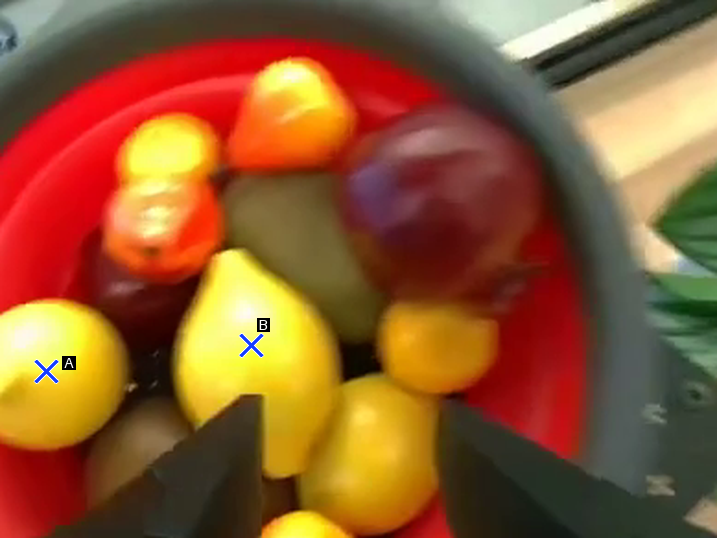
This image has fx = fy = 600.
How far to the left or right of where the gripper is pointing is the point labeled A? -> My estimate is 7.6cm to the left.
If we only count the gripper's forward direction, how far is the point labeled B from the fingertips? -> 4.7cm forward.
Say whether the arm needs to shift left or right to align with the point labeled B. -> The point labeled B? left.
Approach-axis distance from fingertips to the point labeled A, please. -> Roughly 4.7cm.
